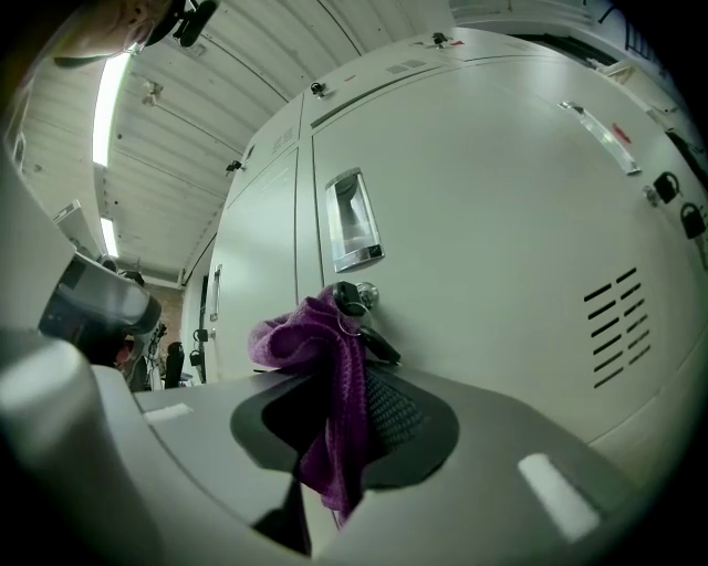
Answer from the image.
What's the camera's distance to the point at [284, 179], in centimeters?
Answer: 22.5
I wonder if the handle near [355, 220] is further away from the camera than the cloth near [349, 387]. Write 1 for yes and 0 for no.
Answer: 1
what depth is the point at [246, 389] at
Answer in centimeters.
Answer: 6.0
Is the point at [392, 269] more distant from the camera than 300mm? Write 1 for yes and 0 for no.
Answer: 0
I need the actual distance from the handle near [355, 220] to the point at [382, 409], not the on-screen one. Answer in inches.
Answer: 5.4
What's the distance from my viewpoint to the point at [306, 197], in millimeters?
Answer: 183
